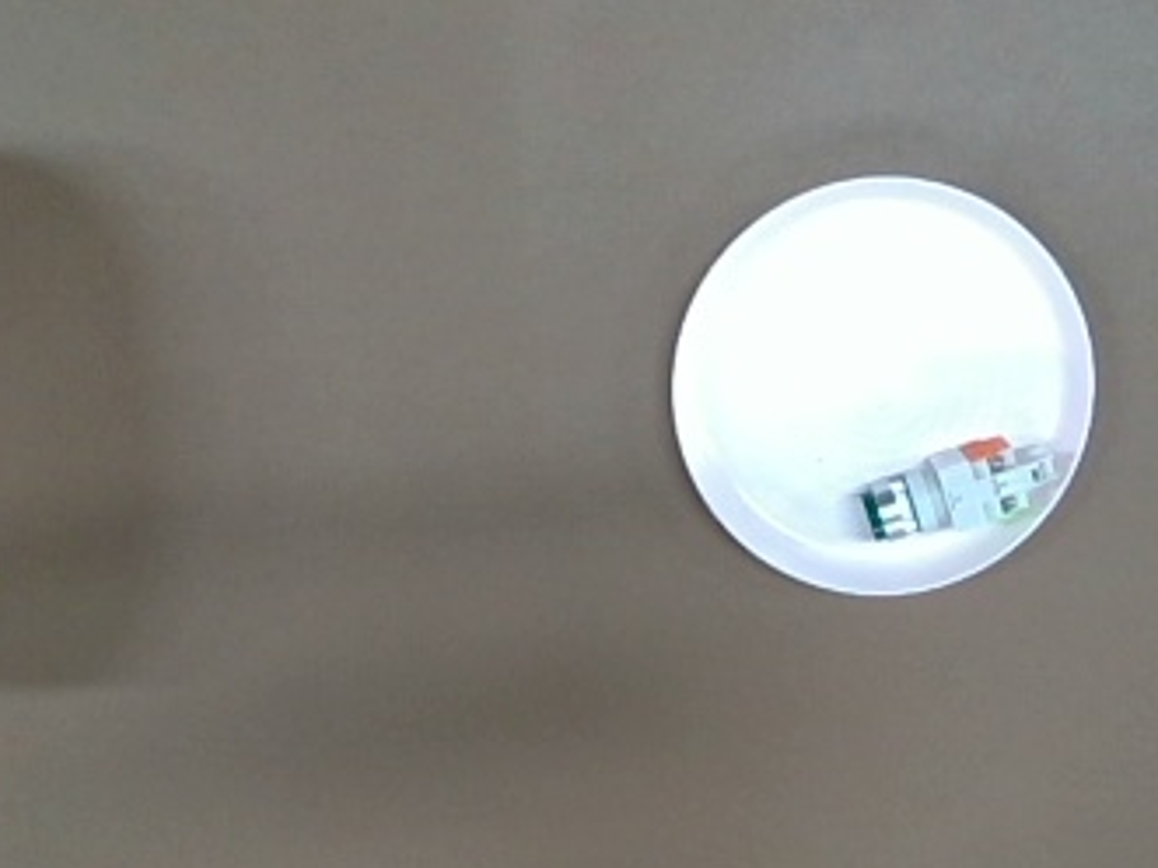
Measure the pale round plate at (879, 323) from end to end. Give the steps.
Actual span ≈ 18.3 cm
Edges: (673, 386), (1093, 386)
Span in the image = 1093 - 673 = 420 px
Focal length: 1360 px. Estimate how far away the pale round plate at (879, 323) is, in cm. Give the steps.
Depth = focal length × actual span / span in the image = 1360 × 18.3 / 420 = 59.3 cm
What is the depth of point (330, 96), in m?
0.601
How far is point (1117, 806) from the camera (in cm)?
63.6
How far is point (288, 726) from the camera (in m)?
0.653
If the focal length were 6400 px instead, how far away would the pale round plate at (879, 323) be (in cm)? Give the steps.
Depth = focal length × actual span / span in the image = 6400 × 18.3 / 420 = 278.9 cm
